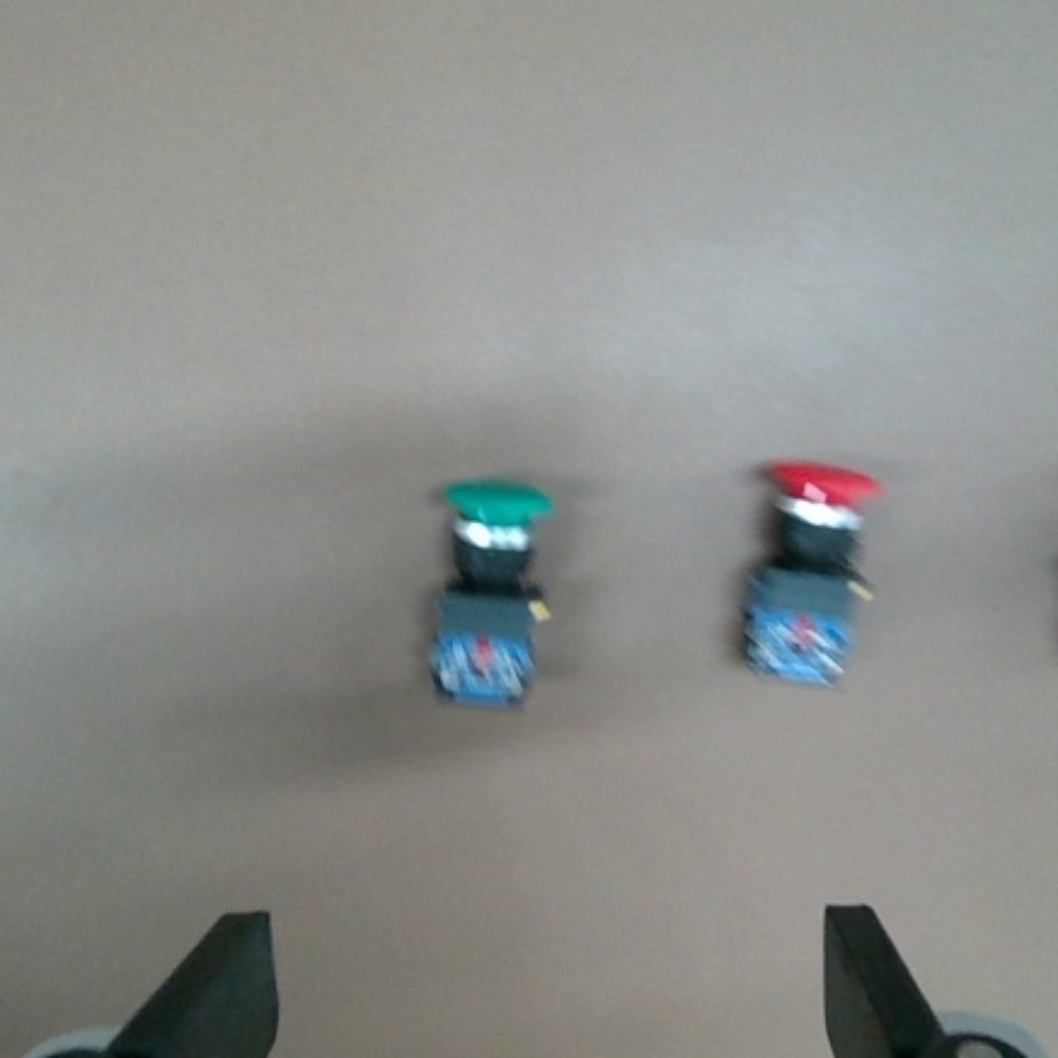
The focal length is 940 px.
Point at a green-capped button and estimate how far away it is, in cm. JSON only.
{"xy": [490, 502], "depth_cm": 32.9}
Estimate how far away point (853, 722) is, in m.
0.379
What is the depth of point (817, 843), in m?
0.389
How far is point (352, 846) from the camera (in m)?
0.381
